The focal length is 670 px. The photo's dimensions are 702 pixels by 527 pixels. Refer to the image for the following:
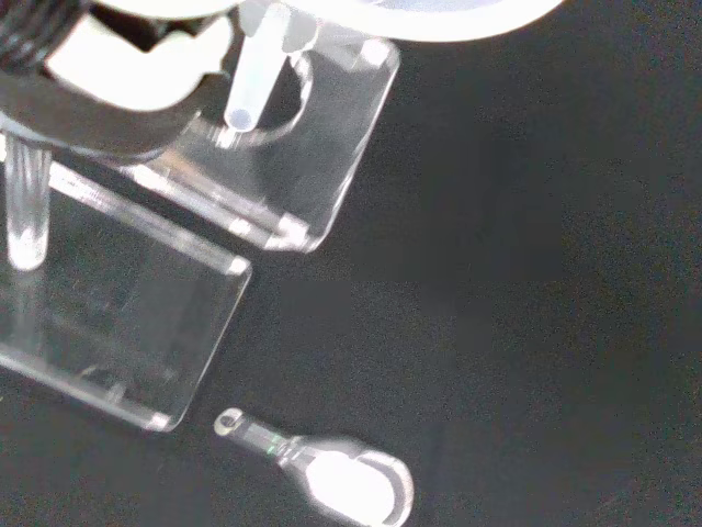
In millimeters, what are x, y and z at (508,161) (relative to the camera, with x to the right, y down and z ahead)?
(112, -75, 489)

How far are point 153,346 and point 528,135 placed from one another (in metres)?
0.32

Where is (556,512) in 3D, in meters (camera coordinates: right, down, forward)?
(0.117, 0.144, 0.392)

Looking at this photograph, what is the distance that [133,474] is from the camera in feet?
1.01

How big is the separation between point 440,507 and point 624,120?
1.211 feet

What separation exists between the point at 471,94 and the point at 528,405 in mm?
231

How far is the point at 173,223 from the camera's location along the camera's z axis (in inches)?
14.30

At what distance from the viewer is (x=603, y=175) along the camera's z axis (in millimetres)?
527

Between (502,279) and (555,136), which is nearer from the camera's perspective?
(502,279)

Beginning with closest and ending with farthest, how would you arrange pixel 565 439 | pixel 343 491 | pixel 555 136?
1. pixel 343 491
2. pixel 565 439
3. pixel 555 136

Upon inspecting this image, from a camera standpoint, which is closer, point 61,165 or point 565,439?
point 61,165

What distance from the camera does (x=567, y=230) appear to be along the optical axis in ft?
1.60

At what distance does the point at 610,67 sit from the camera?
58.5cm

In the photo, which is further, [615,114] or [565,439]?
[615,114]

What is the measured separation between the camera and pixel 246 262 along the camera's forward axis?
37.2cm

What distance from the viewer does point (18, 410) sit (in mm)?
299

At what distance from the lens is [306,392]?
0.36 m

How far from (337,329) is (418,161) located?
5.53 inches

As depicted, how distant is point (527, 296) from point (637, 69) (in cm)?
28.4

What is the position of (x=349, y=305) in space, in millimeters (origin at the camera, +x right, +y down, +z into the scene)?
(-3, 24, 388)

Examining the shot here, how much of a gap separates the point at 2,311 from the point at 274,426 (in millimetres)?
140

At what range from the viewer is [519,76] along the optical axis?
1.742 feet

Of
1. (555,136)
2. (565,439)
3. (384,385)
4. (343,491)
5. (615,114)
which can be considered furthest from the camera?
(615,114)
